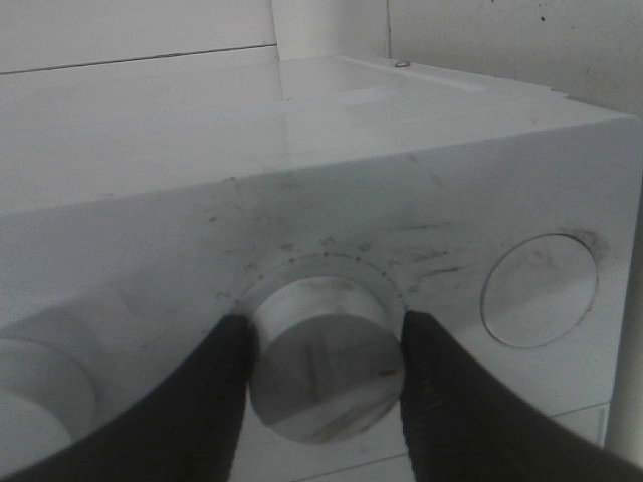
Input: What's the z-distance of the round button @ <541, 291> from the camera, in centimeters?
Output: ~13.9 centimeters
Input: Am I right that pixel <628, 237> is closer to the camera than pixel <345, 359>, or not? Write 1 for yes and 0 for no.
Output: 0
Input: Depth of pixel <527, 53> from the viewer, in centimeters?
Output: ~20.7 centimeters
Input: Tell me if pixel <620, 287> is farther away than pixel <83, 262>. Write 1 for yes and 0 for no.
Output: 1
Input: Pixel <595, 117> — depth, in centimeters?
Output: ~12.9 centimeters
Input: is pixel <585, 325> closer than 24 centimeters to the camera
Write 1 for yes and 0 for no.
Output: 1
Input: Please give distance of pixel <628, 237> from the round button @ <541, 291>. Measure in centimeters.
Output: ~2.8 centimeters
